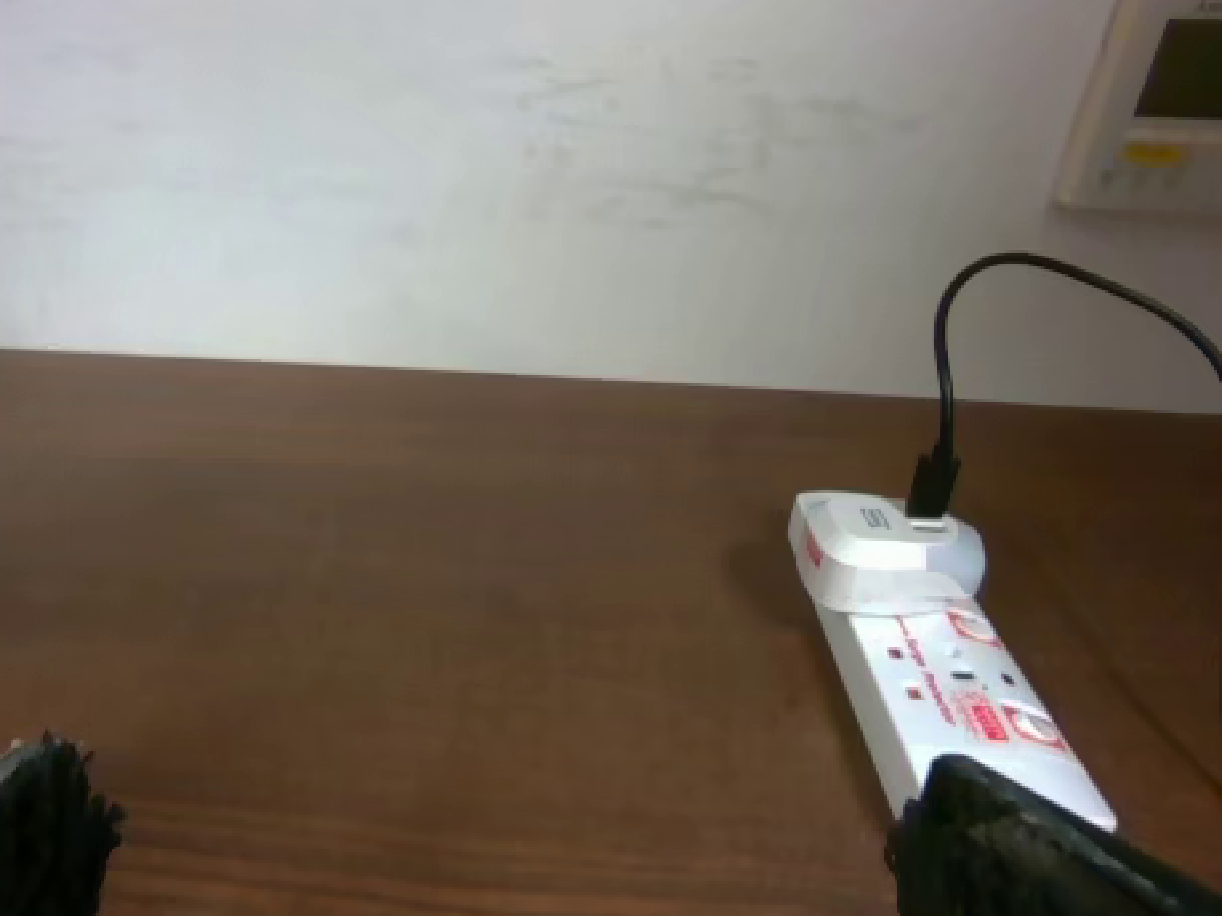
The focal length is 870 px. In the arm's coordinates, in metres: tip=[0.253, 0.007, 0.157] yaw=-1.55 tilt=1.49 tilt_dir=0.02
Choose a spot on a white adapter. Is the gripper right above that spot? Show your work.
White adapter: at (893, 568)
Where the gripper would land: below the picture
Error right in the picture ≈ 0.156 m
Error up in the picture ≈ 0.218 m
Picture right, in the arm's axes = (cos(yaw), sin(yaw)) = (cos(-1.55), sin(-1.55)) = (0.021, -1.000)
Picture up, in the arm's axes = (-sin(yaw), cos(yaw)) = (1.000, 0.021)
Move = error right · picture right + error up · picture up = 0.156 · (0.021, -1.000) + 0.218 · (1.000, 0.021) = (0.221, -0.151) m
New position = tip + move = (0.253, 0.007) + (0.221, -0.151) = (0.474, -0.144) m
Length of the move = √(0.221² + (-0.151)²) = 0.268 m
Lined up (within 0.02 m)? 0.268 ≥ 0.02, so no
